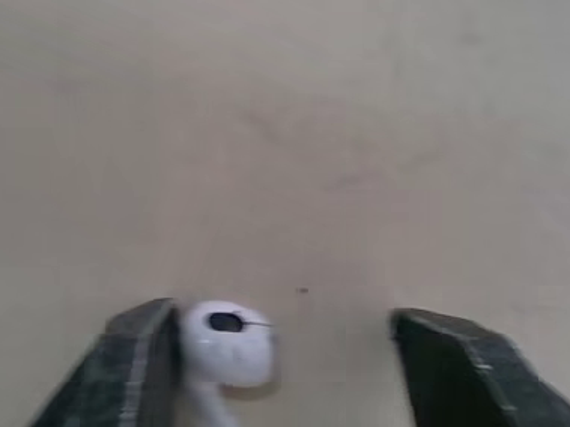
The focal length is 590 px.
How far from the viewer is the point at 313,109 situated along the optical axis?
11.0 centimetres

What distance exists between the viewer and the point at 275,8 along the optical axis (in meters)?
0.11

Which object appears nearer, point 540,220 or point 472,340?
point 472,340

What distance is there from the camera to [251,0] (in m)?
0.11

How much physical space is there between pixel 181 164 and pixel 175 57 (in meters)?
0.02

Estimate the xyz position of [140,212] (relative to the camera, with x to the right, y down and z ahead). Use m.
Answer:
(-0.025, 0.000, 0.101)

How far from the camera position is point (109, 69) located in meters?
0.10

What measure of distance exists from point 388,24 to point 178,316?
0.07 meters

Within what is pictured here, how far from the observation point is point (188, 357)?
0.09 m

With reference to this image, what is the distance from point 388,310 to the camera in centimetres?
10.5

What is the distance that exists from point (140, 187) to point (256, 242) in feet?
0.07

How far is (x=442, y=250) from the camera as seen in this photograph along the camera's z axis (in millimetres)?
109

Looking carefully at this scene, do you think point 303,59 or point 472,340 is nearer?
point 472,340

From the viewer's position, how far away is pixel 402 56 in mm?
114

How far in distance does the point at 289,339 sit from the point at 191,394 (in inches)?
0.80

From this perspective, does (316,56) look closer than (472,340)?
No

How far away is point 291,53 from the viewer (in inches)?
4.37

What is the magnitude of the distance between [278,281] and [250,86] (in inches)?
1.40

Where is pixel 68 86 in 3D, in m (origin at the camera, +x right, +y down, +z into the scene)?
(-0.038, -0.022, 0.102)

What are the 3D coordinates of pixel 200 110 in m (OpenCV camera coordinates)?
(-0.015, -0.018, 0.106)

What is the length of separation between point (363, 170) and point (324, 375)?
37mm
